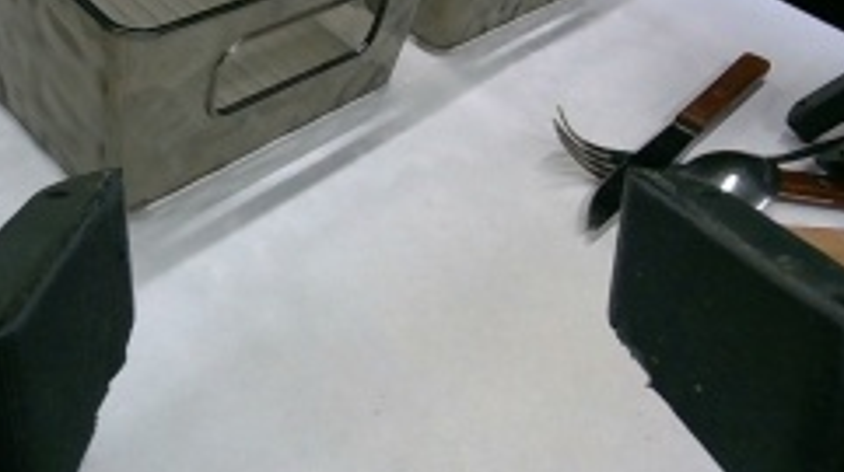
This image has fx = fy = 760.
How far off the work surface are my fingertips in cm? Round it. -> 12 cm
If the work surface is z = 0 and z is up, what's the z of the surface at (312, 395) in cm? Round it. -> 0 cm
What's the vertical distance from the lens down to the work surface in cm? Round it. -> 20 cm
